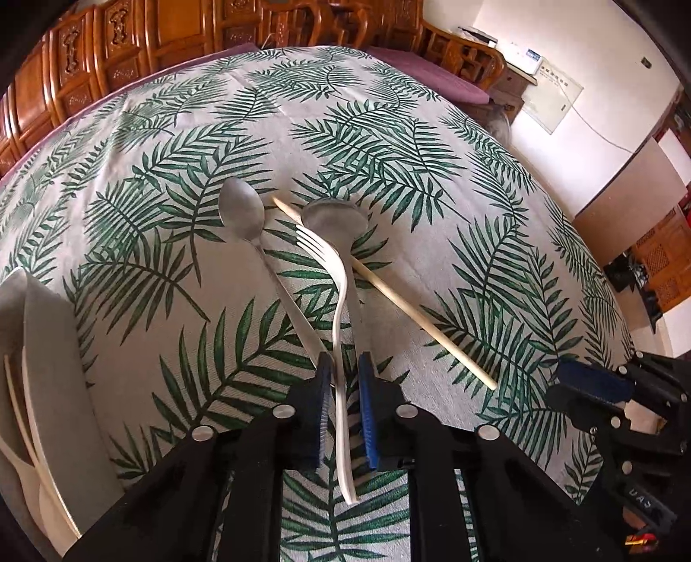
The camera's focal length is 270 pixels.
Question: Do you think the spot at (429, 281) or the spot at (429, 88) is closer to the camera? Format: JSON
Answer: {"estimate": "spot at (429, 281)"}

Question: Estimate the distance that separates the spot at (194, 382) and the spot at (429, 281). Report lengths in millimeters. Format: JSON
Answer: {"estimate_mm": 154}

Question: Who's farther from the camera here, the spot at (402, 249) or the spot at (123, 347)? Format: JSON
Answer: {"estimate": "spot at (402, 249)"}

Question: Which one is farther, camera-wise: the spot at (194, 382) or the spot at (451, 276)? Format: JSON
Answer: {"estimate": "spot at (451, 276)"}

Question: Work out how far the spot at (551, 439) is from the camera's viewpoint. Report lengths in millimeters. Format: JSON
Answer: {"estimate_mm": 132}

